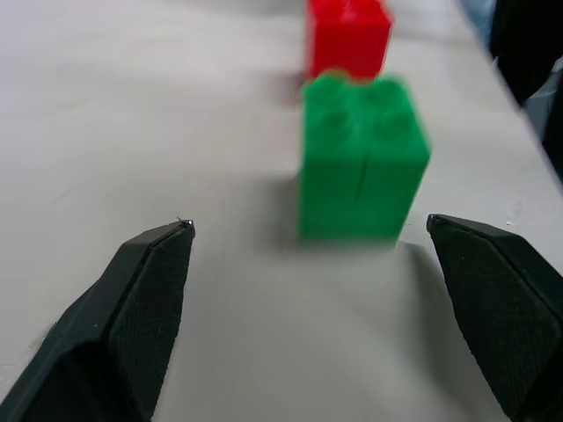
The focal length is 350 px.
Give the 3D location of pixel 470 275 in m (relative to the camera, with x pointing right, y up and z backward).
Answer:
(0.044, -0.015, -0.080)

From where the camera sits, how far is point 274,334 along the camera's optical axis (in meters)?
0.090

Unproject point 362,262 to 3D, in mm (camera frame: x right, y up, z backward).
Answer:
(25, -15, -105)

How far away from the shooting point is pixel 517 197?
0.125m

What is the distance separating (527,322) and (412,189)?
41 mm

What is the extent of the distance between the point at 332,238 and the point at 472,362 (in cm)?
4.8

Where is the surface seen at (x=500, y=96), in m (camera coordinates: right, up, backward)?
(0.107, 0.057, -0.167)

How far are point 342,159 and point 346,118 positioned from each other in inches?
0.47

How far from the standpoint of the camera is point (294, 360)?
0.086m

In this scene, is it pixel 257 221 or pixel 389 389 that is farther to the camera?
pixel 257 221

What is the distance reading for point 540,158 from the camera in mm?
139

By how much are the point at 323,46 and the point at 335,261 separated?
89mm

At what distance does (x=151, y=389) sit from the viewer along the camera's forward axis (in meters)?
0.068

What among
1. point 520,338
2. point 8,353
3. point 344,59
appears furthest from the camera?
point 344,59

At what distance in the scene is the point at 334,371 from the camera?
85 millimetres

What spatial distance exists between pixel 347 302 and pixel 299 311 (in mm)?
14

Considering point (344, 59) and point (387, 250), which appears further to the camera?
point (344, 59)

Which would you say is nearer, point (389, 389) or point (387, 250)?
point (389, 389)

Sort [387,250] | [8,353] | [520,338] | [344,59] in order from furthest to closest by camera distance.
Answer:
[344,59], [387,250], [8,353], [520,338]

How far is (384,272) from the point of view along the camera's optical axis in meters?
0.103

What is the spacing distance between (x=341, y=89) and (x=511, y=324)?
0.071 m

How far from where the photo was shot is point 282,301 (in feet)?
0.315

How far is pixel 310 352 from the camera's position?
0.087 m
